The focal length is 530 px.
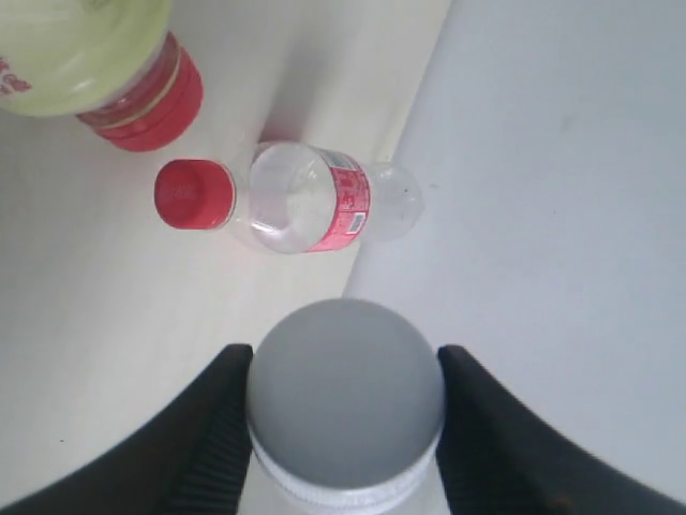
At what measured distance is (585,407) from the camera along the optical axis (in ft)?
1.340

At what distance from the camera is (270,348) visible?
0.105m

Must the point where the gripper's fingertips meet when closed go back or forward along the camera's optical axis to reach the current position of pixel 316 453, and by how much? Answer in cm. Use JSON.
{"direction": "back", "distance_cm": 2.8}

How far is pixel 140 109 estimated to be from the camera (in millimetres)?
173

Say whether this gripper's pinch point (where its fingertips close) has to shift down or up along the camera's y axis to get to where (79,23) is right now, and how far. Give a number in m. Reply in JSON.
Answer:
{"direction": "up", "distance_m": 0.086}

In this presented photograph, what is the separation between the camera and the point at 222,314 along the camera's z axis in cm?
34.5

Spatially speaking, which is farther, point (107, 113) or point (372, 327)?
point (107, 113)

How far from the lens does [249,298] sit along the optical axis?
0.365m

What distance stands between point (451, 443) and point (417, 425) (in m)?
0.015

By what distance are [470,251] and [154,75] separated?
332 mm

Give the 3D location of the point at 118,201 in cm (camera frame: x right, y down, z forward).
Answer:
(-10.0, -1.6, 23.9)

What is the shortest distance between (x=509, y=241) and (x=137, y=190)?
0.976 feet

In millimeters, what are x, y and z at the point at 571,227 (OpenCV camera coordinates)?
(176, -7, 406)

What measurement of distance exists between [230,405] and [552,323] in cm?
37.1

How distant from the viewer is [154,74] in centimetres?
17.2

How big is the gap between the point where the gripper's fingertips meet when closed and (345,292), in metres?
0.395

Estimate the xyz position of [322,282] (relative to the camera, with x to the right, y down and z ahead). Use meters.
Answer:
(-0.016, 0.040, 0.455)

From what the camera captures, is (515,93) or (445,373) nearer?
(445,373)

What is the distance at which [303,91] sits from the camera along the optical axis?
1.068 feet

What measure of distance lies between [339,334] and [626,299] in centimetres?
35.3

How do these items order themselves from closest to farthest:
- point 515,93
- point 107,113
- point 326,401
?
point 326,401
point 107,113
point 515,93

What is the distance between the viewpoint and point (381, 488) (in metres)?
0.091

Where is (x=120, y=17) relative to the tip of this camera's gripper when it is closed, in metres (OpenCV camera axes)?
(-0.058, -0.090, 0.018)

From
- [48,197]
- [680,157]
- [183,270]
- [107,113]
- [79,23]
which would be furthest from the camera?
[680,157]

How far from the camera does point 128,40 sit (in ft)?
0.469

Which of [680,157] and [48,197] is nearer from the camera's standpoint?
[48,197]

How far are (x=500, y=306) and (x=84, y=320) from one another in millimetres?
315
